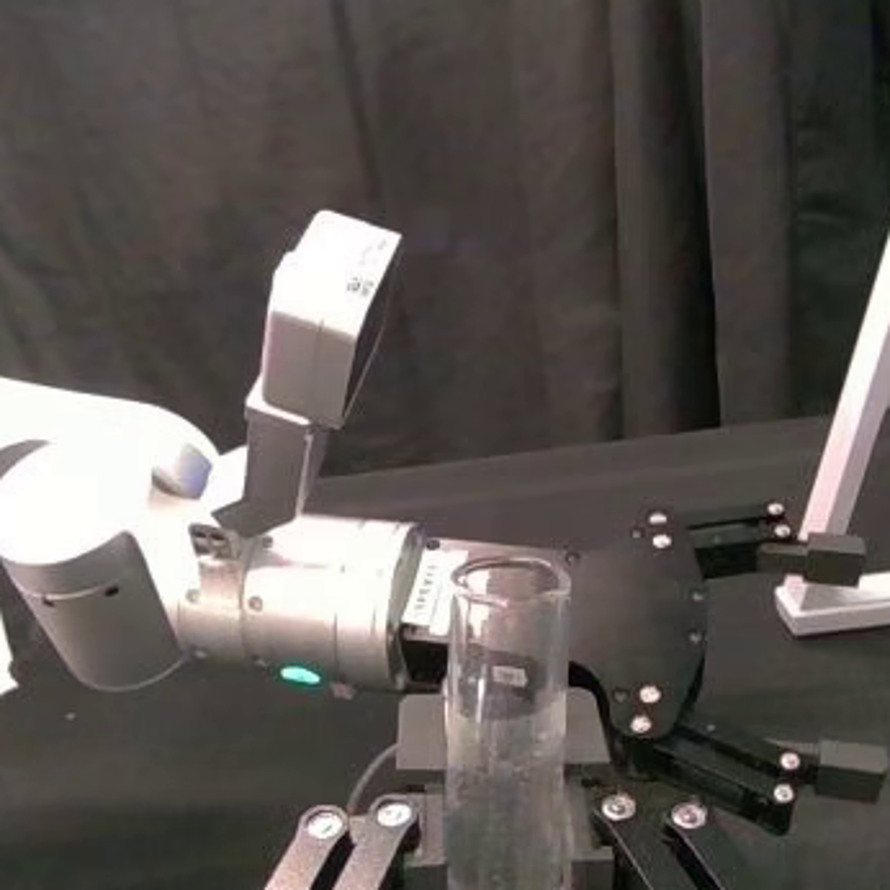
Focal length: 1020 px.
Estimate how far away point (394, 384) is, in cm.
123.5
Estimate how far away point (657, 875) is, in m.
0.144
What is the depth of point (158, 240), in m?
1.194
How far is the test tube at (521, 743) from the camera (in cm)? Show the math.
Real size ~ 1.6 cm
Endpoints: (448, 743), (562, 743)
Size in the image = 562 - 448 = 114 px
Depth = focal length * real size / size in the image = 1020 * 1.6 / 114 = 14.3 cm
